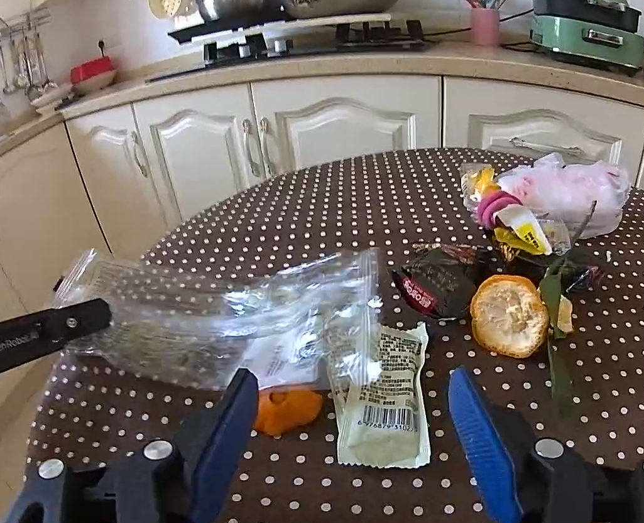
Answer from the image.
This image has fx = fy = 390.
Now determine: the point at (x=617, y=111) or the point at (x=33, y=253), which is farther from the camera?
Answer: The point at (x=33, y=253).
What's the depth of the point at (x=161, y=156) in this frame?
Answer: About 39 inches.
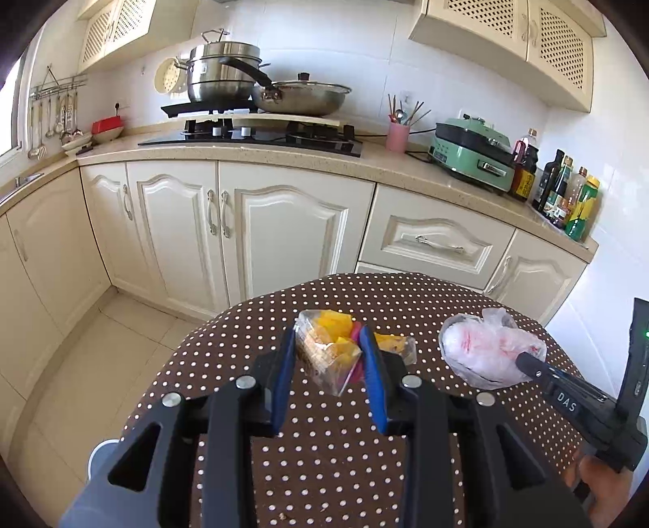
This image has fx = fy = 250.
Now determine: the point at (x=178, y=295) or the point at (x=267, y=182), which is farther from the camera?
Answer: The point at (x=178, y=295).
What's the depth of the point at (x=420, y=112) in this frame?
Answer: About 33 inches.
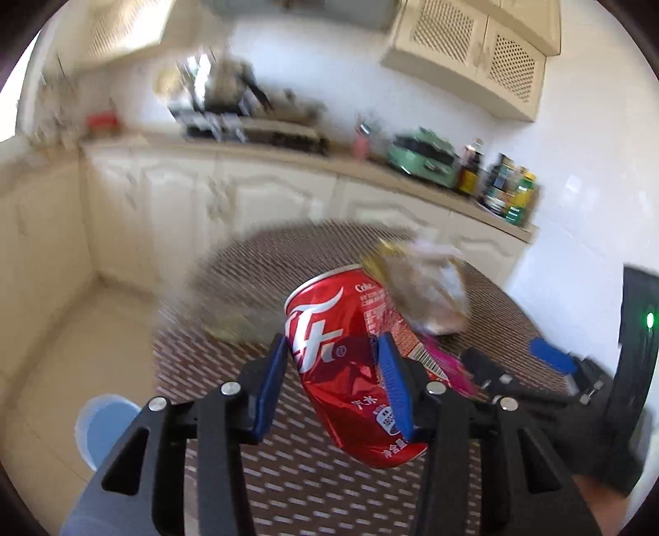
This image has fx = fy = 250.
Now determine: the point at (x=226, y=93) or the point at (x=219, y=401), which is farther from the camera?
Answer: The point at (x=226, y=93).
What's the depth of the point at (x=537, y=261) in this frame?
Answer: About 30 inches.
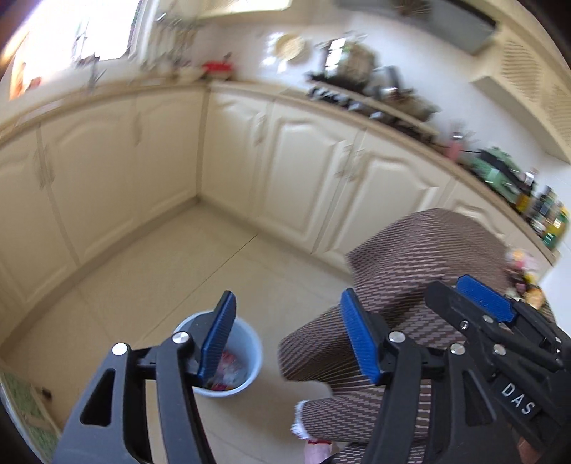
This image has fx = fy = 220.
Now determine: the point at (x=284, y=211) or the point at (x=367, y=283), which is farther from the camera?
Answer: The point at (x=284, y=211).
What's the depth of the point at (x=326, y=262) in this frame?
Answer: About 45 inches.
